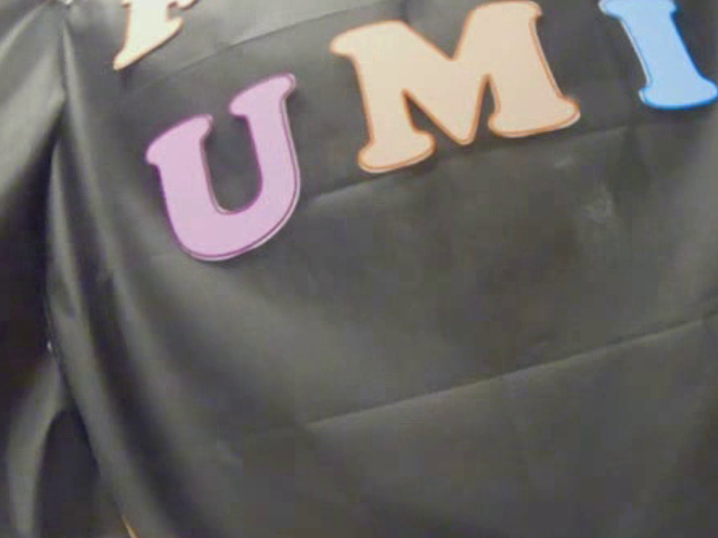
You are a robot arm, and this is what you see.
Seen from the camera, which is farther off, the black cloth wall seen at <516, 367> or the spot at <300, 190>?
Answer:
The spot at <300, 190>, it's more distant.
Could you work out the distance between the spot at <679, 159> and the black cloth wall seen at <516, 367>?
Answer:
47.7 cm or so.
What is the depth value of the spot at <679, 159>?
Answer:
Depth: 74.2 cm.
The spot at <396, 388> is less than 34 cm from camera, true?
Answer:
No.
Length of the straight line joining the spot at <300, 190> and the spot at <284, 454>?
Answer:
roughly 47.9 cm
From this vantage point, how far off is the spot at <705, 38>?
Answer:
It's 77.4 cm away.
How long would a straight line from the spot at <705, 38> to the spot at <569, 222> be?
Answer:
It comes to 53.0 cm.
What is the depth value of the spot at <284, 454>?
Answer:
Roughly 82.4 cm from the viewpoint.
